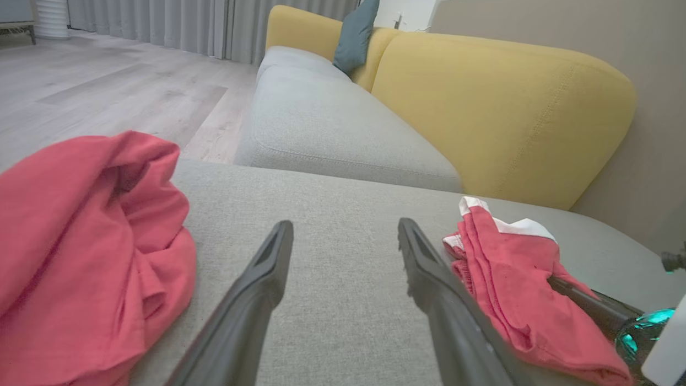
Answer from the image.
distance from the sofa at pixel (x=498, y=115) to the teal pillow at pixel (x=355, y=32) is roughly 1.357 metres
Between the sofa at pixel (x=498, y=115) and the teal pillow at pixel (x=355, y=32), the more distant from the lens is the teal pillow.
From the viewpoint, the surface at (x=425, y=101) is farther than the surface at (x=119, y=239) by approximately 0.850 metres.
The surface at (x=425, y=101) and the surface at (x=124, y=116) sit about 1.369 metres from each other.
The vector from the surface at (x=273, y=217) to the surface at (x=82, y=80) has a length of 2.035 metres.
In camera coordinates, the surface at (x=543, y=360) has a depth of 0.177 metres.
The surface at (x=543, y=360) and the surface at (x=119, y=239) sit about 0.287 metres from each other.
